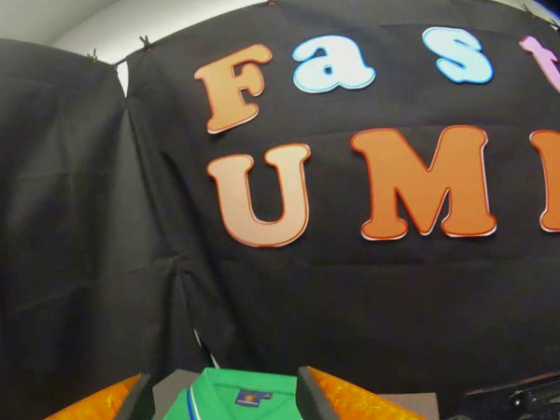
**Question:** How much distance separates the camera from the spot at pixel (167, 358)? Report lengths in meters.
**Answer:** 0.824 meters

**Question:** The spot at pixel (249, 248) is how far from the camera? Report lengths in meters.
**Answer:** 0.923 meters

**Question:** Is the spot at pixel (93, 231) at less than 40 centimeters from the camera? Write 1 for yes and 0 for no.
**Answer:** 0

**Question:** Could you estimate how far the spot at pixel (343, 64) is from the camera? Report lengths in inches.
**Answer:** 29.4 inches

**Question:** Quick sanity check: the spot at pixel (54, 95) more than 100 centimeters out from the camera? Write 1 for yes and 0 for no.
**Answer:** 0

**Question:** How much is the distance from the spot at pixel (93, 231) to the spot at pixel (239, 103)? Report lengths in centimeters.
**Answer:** 60.0 centimeters

